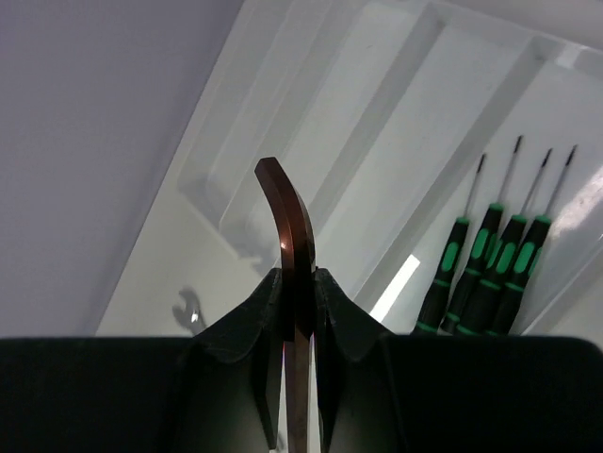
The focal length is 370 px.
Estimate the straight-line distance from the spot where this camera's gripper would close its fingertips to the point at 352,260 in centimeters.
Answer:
18.6

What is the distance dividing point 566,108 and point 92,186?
488mm

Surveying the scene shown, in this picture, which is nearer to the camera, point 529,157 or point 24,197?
point 529,157

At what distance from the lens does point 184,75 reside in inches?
17.84

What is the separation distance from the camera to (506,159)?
0.855 feet

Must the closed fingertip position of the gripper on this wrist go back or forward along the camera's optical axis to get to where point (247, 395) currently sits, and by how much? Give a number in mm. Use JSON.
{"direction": "back", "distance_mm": 92}

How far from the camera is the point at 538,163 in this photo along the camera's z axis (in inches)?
9.81

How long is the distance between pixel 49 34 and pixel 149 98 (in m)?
0.115

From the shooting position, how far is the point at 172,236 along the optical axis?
488 millimetres

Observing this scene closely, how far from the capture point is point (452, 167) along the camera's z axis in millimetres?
282

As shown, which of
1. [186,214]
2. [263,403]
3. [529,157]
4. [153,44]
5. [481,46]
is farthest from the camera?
[186,214]

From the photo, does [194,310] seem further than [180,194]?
Yes

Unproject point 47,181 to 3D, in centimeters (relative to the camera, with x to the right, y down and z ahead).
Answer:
(-28.9, -5.0, 42.4)

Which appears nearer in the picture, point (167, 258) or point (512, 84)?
point (512, 84)

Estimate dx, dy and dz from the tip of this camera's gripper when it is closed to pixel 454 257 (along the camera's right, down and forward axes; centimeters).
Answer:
(11.3, 0.2, 11.9)

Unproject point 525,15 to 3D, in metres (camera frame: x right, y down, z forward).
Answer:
(0.160, -0.147, 0.258)

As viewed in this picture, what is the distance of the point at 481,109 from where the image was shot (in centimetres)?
27.0

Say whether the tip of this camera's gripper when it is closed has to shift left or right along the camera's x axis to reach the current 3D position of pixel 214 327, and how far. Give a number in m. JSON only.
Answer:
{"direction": "left", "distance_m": 0.020}

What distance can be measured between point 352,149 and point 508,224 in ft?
0.442

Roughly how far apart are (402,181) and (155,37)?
0.315 meters

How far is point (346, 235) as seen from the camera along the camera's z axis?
1.094ft

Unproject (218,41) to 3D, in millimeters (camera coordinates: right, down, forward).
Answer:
(-99, -225, 454)

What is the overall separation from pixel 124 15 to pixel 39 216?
9.95 inches

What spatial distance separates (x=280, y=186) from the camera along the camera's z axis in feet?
0.434

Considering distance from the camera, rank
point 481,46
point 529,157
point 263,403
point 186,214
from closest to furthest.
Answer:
point 263,403
point 529,157
point 481,46
point 186,214

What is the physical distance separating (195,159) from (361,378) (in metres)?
0.407

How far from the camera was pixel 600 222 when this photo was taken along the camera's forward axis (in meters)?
0.228
